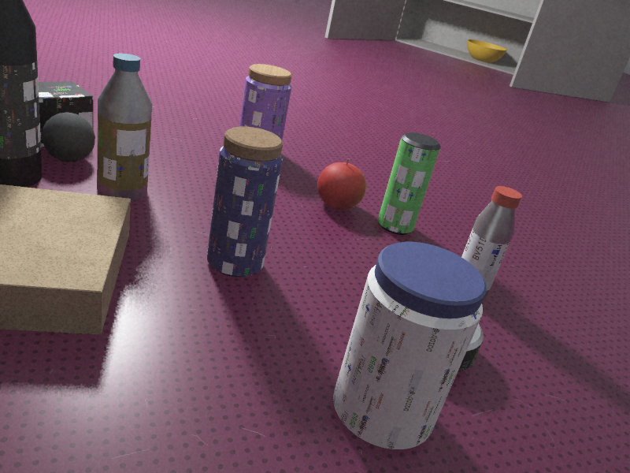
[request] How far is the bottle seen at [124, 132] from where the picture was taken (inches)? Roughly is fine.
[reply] about 26in
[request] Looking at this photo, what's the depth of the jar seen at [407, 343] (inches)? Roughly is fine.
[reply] about 15in
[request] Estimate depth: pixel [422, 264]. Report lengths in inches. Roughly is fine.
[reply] about 16in
